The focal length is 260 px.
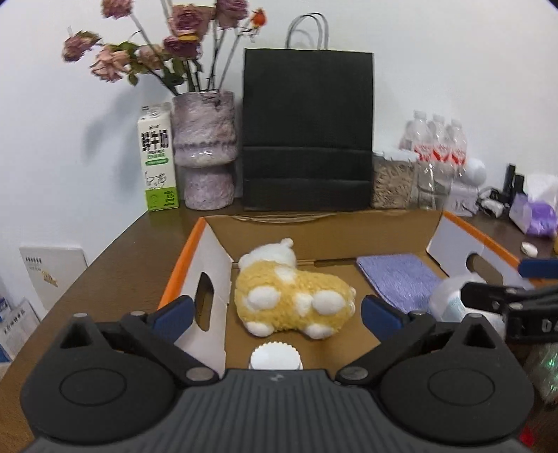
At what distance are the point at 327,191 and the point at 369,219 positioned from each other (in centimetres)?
20.4

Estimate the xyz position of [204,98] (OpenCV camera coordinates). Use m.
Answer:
(-0.135, -0.235, 0.429)

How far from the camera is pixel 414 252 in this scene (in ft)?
1.13

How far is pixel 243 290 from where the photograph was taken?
0.20 m

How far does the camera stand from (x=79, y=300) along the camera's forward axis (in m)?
0.25

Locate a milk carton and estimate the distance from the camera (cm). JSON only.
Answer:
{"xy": [157, 159], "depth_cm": 49.8}

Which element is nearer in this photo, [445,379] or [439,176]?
[445,379]

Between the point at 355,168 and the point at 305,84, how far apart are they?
191 millimetres

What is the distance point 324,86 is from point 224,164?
0.24m

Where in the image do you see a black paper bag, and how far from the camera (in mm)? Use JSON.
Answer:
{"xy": [308, 131], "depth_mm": 474}

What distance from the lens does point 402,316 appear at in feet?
0.33

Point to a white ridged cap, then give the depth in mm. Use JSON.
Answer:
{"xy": [276, 356], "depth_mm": 180}

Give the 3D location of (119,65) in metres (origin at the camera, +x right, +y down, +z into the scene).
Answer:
(-0.268, -0.275, 0.323)

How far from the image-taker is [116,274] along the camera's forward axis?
1.011ft

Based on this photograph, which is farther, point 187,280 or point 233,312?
point 233,312

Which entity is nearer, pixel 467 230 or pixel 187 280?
pixel 187 280

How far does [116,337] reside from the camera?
0.08 metres

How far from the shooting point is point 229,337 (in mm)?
213

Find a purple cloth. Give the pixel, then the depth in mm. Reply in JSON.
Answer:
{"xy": [400, 278], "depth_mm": 283}

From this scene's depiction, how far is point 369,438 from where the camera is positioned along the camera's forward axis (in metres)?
0.04

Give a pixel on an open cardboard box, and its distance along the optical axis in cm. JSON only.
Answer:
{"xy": [181, 264], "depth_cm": 19.8}

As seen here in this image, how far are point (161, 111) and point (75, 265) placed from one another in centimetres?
63.4
